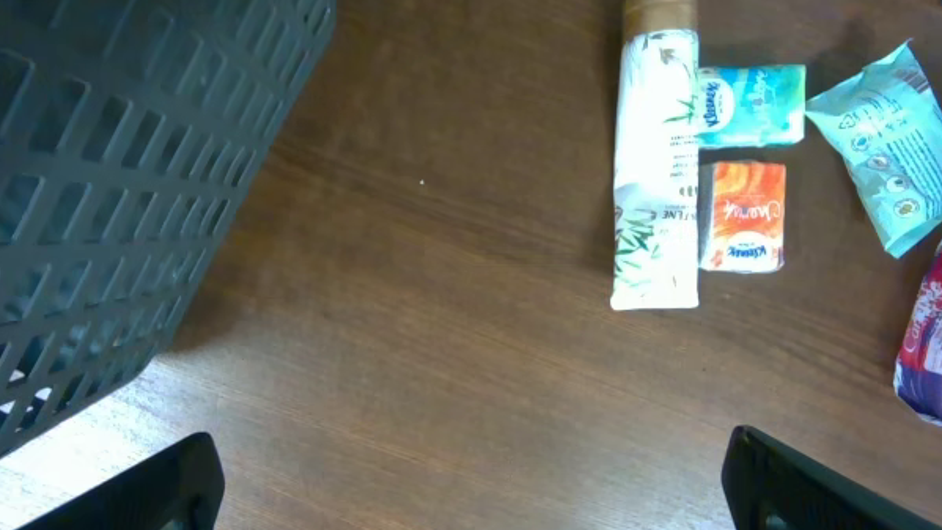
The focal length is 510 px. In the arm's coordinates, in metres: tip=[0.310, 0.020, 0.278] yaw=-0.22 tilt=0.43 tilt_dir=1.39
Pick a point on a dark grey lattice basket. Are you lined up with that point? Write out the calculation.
Dark grey lattice basket: pixel (137, 87)
Where the gripper would land: (481, 312)
Offset right in the image ≈ -0.135 m
Offset up in the image ≈ 0.105 m
Image right, in the arm's axes = (cos(yaw), sin(yaw)) = (cos(-0.22), sin(-0.22)) = (0.976, -0.218)
Image up, in the arm's axes = (-sin(yaw), cos(yaw)) = (0.218, 0.976)
Move = offset right × image right + offset up × image up = -0.135 × (0.976, -0.218) + 0.105 × (0.218, 0.976) = (-0.109, 0.132) m
Goal = tip + move = (0.310, 0.020) + (-0.109, 0.132) = (0.201, 0.152) m
Distance to move = √((-0.109)² + 0.132²) = 0.171 m
Lined up (within 0.02 m)? 0.171 ≥ 0.02, so no
